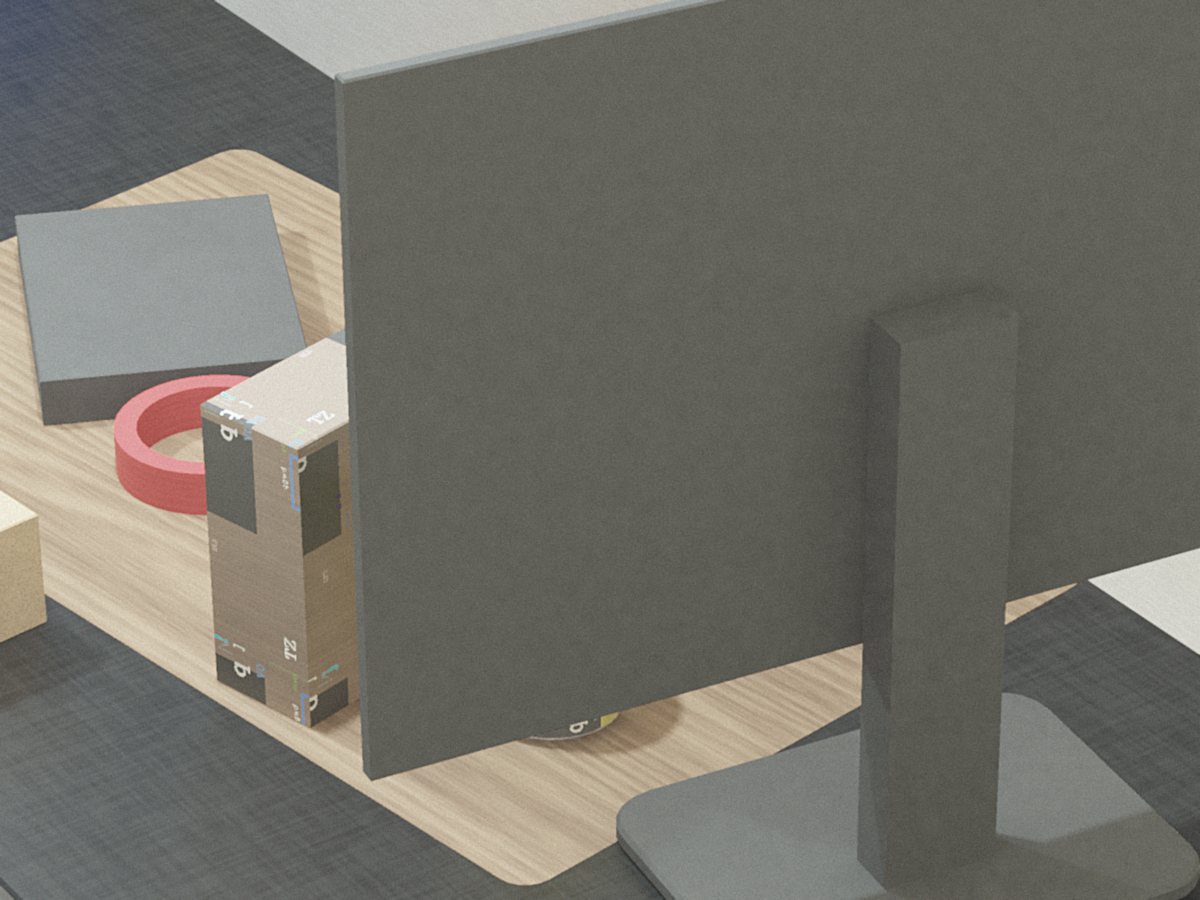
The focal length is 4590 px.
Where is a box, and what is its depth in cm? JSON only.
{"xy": [152, 299], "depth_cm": 241.4}
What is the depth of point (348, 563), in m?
2.093
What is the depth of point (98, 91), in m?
2.692
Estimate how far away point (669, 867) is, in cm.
200.1
